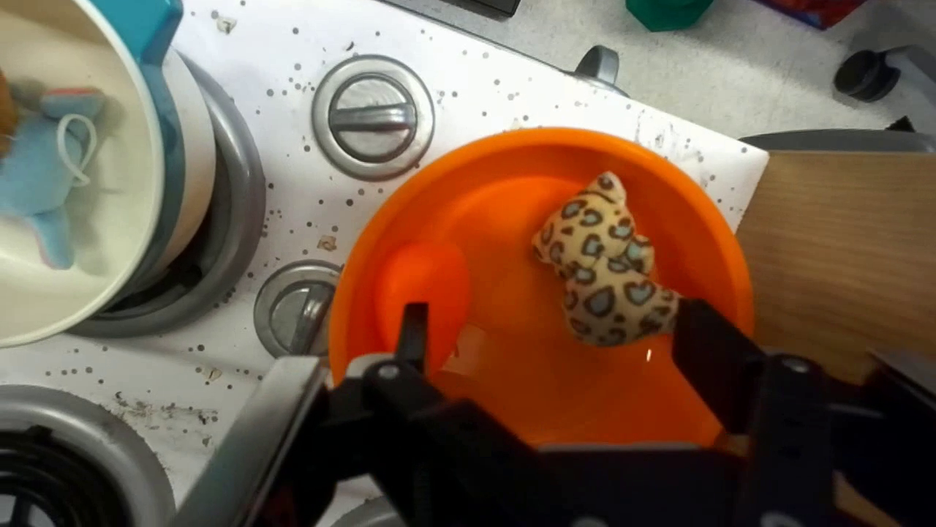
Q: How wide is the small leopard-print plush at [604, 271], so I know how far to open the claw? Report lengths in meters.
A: Approx. 0.038 meters
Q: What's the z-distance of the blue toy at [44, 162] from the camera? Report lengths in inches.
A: Approx. 7.7 inches
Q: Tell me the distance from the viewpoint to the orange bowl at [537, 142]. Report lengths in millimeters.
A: Approx. 194 millimeters
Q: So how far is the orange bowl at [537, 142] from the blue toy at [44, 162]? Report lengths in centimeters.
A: Approx. 18.0 centimeters
